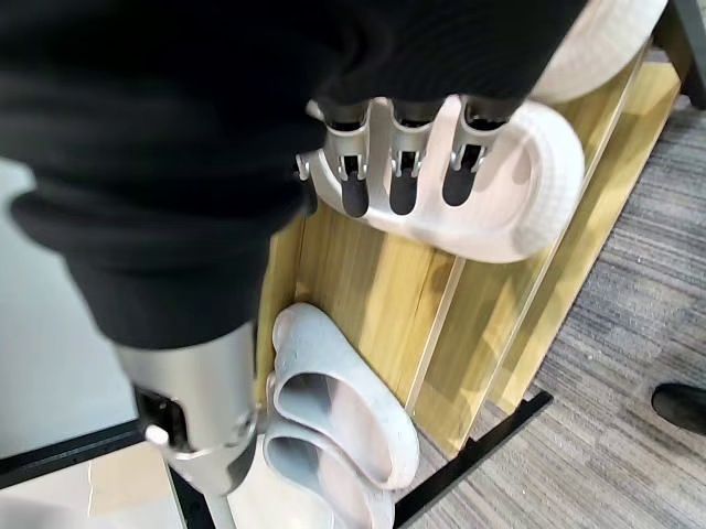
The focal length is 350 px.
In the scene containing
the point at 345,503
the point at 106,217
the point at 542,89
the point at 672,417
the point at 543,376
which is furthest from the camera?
the point at 543,376

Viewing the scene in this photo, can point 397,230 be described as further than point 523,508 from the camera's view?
No

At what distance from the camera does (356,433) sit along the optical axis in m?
0.327

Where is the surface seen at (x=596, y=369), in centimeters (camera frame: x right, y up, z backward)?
(40.7, -13.8, -54.7)

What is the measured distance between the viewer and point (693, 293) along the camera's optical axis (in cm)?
45.4

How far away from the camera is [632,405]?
0.516 meters

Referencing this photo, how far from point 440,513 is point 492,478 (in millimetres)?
187

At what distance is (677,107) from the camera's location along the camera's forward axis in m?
0.443

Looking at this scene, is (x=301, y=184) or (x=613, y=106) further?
(x=613, y=106)

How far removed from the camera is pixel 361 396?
12.28 inches

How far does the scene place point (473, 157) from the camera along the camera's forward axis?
0.454ft

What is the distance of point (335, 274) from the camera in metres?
0.366

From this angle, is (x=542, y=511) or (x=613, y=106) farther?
(x=542, y=511)

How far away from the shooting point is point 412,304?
291 millimetres

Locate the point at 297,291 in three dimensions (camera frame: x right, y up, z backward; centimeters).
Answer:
(-4.9, -1.1, -41.5)

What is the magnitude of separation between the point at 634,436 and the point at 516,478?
0.755 feet

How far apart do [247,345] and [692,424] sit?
2.139 ft

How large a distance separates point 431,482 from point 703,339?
40.9 centimetres

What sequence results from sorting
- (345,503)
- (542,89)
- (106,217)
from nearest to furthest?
(106,217) < (542,89) < (345,503)

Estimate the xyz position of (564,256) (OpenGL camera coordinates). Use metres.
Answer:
(0.336, 0.039, -0.515)

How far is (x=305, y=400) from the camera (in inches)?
14.22

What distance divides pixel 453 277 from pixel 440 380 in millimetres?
257

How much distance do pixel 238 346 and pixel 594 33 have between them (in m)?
0.191
